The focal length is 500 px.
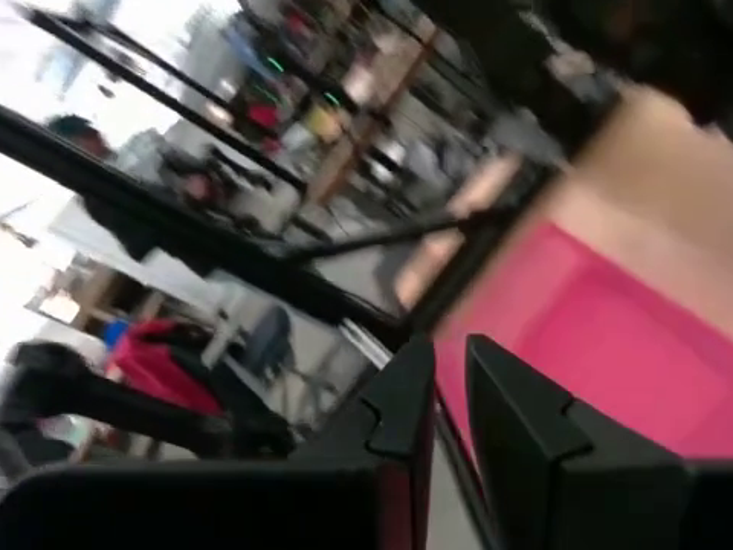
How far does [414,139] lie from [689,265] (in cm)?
300.2

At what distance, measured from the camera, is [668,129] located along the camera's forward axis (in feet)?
1.536

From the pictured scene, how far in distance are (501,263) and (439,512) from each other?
0.962ft

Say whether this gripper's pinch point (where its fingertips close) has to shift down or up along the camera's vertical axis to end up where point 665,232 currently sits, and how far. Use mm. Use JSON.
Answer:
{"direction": "up", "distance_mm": 55}

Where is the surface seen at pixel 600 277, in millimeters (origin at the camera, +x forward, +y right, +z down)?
(453, 223, 2)

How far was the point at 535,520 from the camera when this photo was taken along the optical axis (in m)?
0.066

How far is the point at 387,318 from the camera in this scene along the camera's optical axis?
658 mm

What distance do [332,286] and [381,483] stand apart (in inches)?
23.39

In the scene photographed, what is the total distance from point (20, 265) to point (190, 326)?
2.557 metres

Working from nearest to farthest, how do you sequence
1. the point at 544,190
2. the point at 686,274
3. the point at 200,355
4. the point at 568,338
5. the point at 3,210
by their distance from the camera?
the point at 686,274
the point at 568,338
the point at 544,190
the point at 200,355
the point at 3,210

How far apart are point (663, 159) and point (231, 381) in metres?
2.174

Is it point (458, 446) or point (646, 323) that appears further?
point (458, 446)

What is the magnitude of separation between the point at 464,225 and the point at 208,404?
6.676ft

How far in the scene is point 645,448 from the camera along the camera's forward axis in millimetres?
58

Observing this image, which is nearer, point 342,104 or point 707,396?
point 707,396

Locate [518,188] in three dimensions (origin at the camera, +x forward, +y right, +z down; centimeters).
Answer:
(61.2, 19.3, -10.9)

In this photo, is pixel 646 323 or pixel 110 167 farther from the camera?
pixel 110 167

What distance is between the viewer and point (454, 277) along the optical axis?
2.144 feet

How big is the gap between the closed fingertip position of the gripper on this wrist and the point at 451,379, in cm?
41.6

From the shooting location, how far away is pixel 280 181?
202.4cm

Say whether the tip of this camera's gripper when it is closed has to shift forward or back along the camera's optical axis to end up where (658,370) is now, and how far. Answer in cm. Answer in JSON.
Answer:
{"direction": "forward", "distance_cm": 24.8}

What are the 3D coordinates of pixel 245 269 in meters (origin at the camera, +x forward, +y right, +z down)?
(0.592, -0.140, -0.007)

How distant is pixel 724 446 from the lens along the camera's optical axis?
0.293 m

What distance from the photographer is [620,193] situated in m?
0.483

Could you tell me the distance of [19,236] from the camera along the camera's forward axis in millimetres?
4226

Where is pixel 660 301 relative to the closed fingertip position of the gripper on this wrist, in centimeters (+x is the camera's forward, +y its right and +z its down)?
(27.6, 22.1, 0.4)

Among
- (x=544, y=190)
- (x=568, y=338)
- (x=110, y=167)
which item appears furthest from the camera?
(x=544, y=190)
